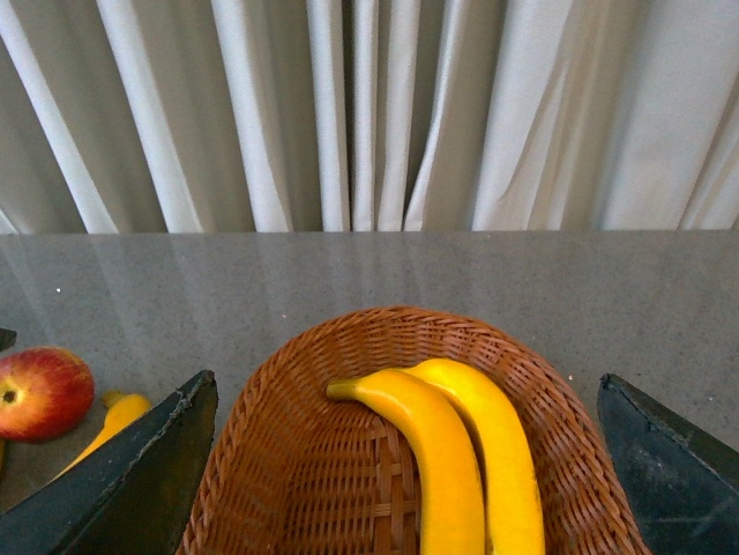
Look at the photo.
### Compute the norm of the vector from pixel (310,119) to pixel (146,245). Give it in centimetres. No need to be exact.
~29 cm.

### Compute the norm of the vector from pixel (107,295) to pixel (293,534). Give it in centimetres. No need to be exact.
~40 cm.

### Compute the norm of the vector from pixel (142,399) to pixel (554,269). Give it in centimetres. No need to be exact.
~48 cm.

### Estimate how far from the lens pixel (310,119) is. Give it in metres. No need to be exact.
~0.61 m.

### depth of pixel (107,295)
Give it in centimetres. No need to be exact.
~55 cm.

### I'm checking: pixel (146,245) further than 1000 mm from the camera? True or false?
False.

